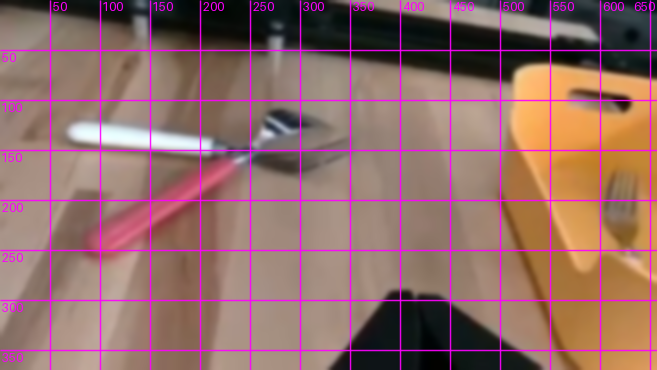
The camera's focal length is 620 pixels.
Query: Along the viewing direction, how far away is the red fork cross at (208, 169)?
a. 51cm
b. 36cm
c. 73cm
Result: b.
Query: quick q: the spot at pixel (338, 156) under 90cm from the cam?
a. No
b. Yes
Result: b.
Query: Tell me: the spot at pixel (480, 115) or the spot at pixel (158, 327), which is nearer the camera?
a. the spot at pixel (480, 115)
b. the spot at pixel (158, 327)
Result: b.
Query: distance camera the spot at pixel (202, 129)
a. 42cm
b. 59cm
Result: a.
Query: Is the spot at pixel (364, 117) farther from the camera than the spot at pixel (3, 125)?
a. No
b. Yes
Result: b.
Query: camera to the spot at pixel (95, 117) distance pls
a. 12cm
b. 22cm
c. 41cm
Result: c.
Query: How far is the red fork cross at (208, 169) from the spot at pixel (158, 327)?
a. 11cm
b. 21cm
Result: a.
